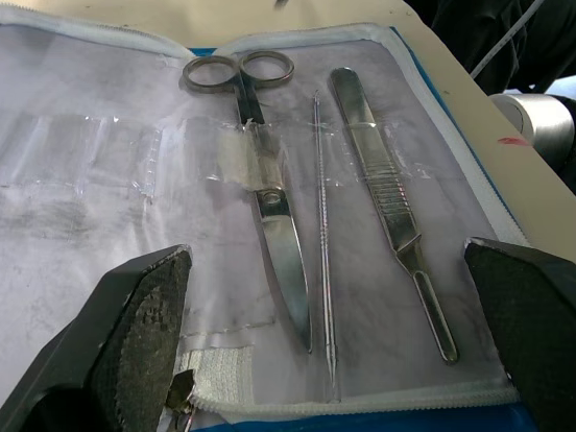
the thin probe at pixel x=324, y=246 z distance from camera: 10.6 centimetres.
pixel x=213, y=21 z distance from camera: 20.4 centimetres.
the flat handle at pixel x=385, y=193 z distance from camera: 11.7 centimetres.
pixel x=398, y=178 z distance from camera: 12.0 centimetres.
